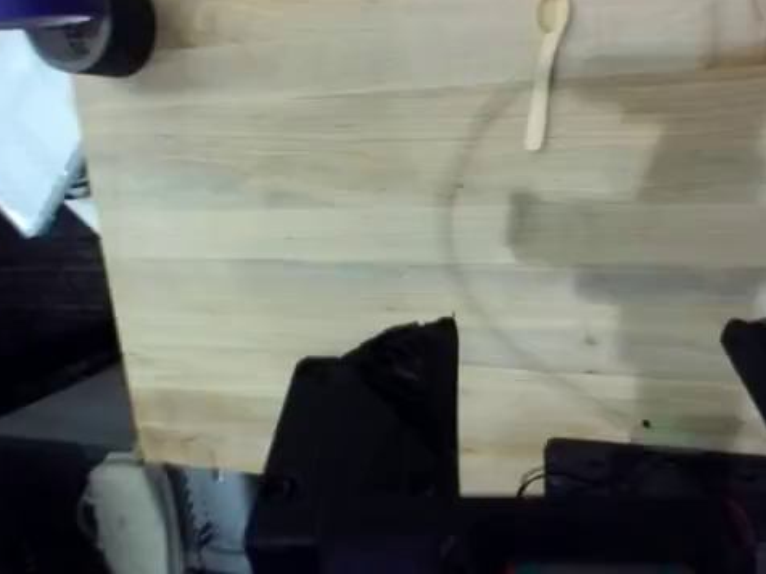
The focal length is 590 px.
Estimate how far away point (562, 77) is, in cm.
42.4
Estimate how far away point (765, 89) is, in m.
0.391
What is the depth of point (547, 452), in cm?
49.5
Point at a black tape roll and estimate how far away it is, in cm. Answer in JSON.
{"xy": [100, 45], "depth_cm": 47.9}
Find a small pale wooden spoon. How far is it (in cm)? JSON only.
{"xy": [551, 21], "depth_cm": 41.6}
